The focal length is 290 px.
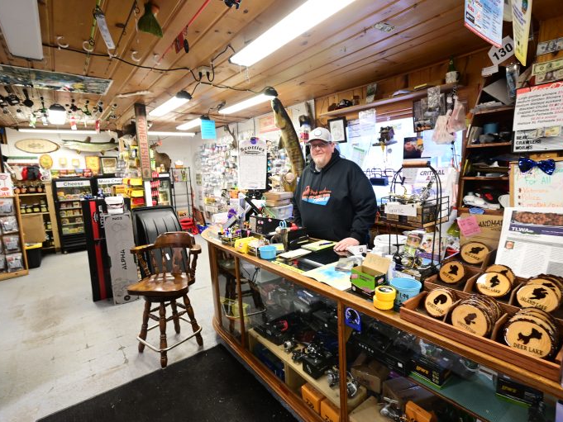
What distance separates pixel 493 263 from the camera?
1213mm

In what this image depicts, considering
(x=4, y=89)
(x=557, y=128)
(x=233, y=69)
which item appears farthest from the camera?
(x=4, y=89)

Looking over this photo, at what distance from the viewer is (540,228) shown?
1097mm

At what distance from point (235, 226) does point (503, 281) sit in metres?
1.98

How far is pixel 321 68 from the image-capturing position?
11.0ft

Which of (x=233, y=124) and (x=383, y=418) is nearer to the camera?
(x=383, y=418)

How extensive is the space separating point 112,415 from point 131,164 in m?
4.99

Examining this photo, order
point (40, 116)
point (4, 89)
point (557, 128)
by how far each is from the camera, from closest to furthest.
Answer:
point (557, 128)
point (4, 89)
point (40, 116)

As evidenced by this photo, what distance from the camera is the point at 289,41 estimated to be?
264 centimetres

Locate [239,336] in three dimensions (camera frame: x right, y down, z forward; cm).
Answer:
(-36, 110, 254)

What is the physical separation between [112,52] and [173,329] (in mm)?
2920

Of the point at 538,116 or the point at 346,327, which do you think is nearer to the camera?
the point at 346,327

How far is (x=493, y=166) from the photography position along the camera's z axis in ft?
8.40

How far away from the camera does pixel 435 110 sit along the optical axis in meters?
3.19

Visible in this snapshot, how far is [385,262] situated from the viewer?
1.26 m

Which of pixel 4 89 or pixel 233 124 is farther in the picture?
pixel 233 124

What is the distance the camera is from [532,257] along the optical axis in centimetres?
109

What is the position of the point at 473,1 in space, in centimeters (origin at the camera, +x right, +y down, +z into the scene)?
(84, -92, 122)

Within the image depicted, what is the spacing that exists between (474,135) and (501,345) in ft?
8.10

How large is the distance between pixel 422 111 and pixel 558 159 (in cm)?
168

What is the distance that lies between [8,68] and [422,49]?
14.6 feet

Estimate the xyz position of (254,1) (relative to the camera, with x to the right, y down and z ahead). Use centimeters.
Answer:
(-19, -151, 207)

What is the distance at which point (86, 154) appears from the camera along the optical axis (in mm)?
8186
